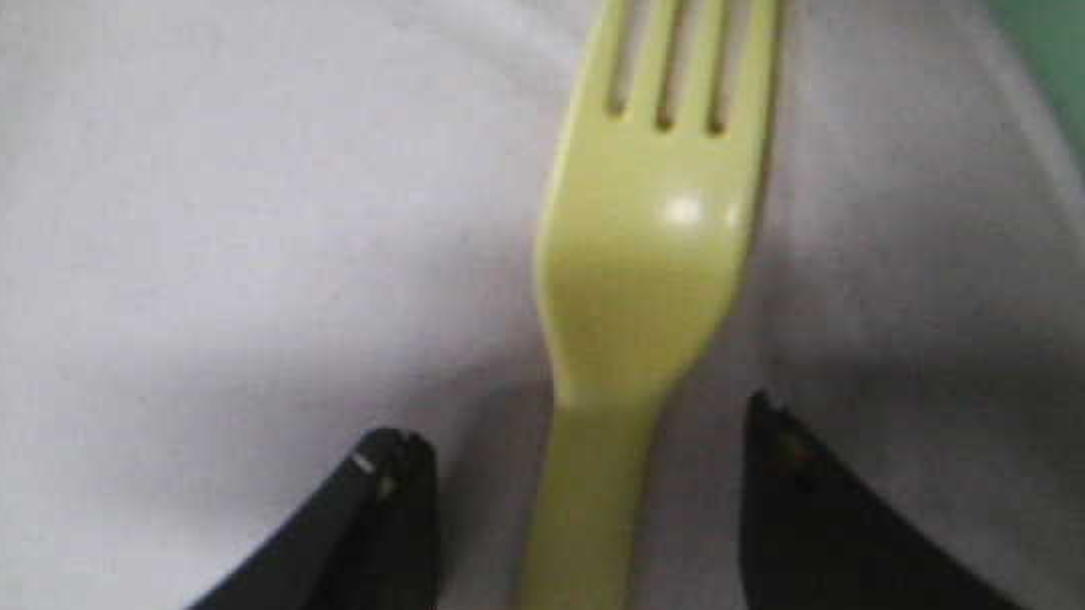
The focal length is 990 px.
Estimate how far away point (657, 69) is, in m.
0.115
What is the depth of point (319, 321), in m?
0.128
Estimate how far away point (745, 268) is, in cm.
11.8
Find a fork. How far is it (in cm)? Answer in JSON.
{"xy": [631, 331], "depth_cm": 11.8}
